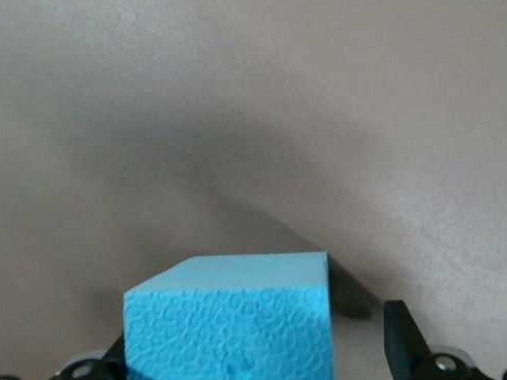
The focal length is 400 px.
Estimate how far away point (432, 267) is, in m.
0.165
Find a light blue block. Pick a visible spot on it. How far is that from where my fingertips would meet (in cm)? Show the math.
Where the fingertips would meet: pixel (276, 309), depth ≈ 16.4 cm
Light blue block: pixel (228, 331), depth ≈ 10.6 cm
Forward = object depth − fingertip depth = 10.6 − 16.4 = -5.8 cm
Right of the fingertips ≈ -0.9 cm
Down from the fingertips ≈ -1.5 cm
Straight-line distance = √(forward² + right² + down²) = √((-5.8)² + (-0.9)² + (-1.5)²) = 6.1 cm
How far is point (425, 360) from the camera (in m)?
0.109
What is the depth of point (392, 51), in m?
0.171
